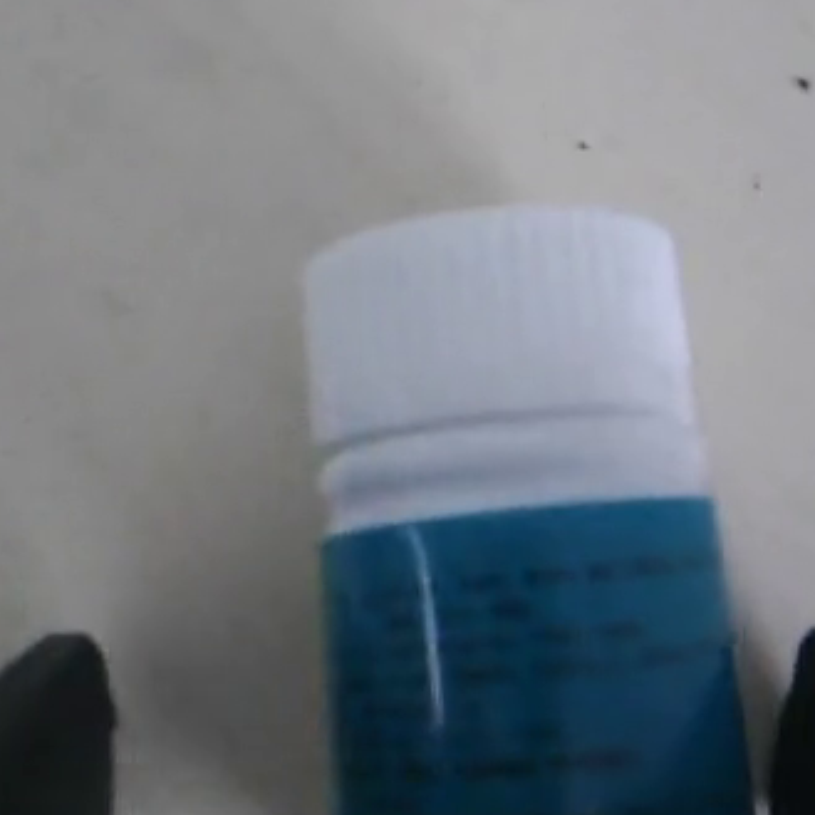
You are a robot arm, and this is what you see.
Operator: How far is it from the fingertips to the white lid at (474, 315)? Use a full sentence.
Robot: From the fingertips, the distance to the white lid at (474, 315) comes to 41 millimetres.
